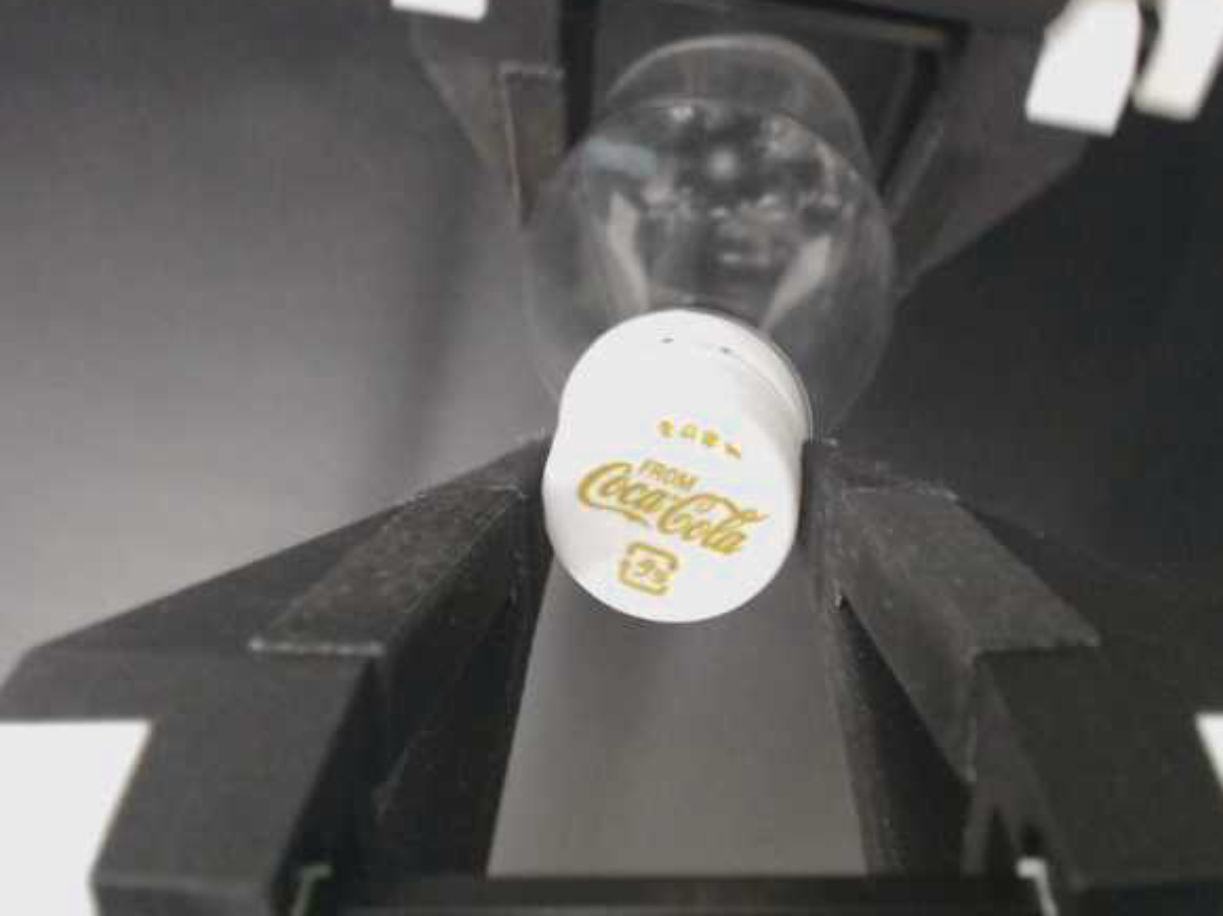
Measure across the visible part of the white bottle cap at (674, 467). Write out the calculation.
Real span: about 3.9 cm
Opposite edges: (657, 622), (692, 310)
Span in pixels = sqrt((692 - 657)^2 + (622 - 310)^2) = 314 px
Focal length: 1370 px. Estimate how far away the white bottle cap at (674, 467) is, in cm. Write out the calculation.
Distance from the camera = focal length * real span / span in pixels = 1370 * 3.9 / 314 = 17.0 cm
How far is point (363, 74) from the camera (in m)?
0.350
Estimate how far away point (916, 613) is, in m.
0.106
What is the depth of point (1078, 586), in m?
0.100
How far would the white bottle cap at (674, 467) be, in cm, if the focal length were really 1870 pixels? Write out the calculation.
Distance from the camera = focal length * real span / span in pixels = 1870 * 3.9 / 314 = 23.2 cm
